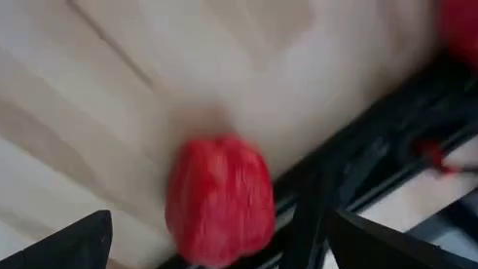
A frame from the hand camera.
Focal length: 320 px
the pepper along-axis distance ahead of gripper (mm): 76
